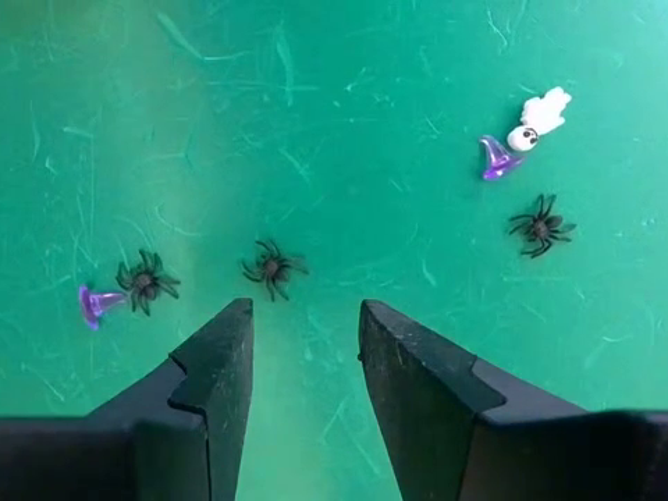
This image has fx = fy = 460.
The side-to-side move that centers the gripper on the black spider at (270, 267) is 0.5 inches to the left.
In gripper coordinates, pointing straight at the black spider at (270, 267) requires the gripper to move down.
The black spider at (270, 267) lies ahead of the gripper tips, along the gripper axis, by 5.0 inches.
